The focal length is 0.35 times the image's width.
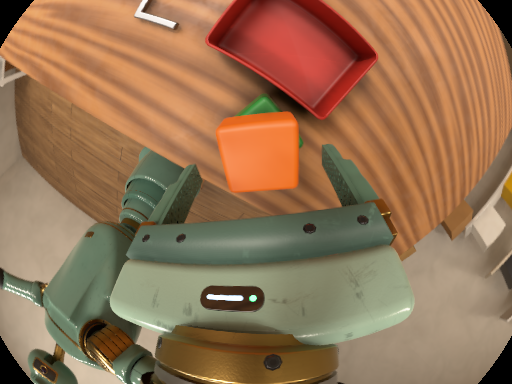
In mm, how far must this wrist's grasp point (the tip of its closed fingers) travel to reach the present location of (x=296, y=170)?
68

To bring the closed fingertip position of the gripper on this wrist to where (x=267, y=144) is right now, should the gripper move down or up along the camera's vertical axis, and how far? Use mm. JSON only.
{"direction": "up", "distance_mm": 25}

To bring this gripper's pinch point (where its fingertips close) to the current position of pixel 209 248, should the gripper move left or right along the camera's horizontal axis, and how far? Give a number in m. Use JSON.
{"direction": "left", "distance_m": 0.019}

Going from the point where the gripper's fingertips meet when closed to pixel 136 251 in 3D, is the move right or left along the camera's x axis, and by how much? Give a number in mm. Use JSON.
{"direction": "left", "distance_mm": 55}

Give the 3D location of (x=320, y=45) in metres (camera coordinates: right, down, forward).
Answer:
(0.091, -0.207, 0.177)

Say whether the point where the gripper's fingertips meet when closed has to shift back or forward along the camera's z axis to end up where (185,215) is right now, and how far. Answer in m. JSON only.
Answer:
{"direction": "back", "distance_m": 0.025}

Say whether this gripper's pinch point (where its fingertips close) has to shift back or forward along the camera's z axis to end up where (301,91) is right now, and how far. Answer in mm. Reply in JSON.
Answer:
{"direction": "forward", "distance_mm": 74}

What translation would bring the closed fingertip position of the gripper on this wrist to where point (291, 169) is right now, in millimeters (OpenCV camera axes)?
(39, -1, 49)

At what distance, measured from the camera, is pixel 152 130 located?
0.883 feet

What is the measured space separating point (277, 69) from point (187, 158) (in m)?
0.216

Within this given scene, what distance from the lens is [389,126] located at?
24.5 cm

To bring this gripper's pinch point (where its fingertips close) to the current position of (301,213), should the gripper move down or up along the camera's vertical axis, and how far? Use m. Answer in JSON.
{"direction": "down", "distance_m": 0.033}

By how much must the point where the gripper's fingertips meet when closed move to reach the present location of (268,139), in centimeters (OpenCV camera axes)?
(1.1, -2.9, 2.8)

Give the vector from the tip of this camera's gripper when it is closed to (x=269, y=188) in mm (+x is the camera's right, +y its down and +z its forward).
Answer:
(15, 21, 68)

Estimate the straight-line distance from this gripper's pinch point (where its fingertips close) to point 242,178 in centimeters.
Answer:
6.3

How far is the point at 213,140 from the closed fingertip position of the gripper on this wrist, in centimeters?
16.4

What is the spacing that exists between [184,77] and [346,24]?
0.778 feet

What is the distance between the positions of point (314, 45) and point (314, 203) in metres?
0.299

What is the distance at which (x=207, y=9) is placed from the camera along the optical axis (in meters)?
0.148

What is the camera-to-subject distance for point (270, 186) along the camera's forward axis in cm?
21.6
